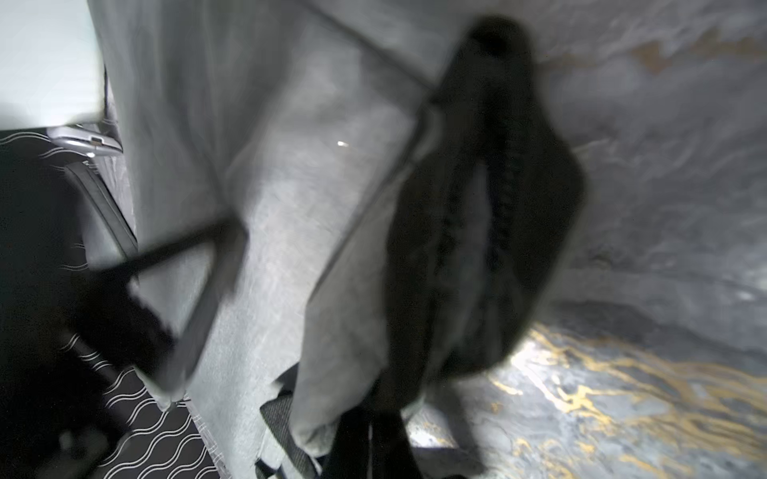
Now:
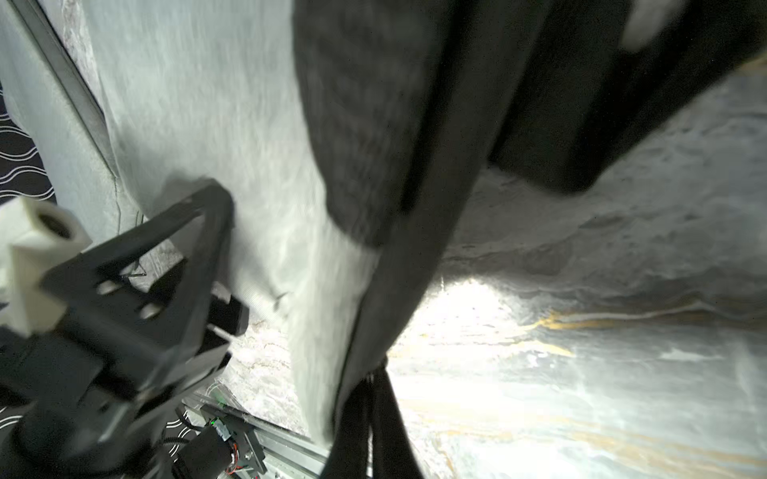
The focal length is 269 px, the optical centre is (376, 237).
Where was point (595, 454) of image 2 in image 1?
out of view
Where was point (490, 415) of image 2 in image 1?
out of view
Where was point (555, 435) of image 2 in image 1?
out of view
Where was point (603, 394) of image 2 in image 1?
out of view
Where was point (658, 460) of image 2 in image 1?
out of view
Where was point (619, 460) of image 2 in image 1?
out of view
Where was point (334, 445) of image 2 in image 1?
on the gripper
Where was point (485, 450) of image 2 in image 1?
out of view
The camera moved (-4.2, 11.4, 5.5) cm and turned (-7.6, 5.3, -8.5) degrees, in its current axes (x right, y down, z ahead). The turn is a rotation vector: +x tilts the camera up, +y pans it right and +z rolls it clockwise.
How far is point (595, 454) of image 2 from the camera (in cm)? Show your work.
Match in image 1: out of view, so can't triangulate
Depth ≈ 10.8 cm
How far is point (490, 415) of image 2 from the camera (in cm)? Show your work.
Match in image 1: out of view, so can't triangulate
Depth ≈ 13.2 cm
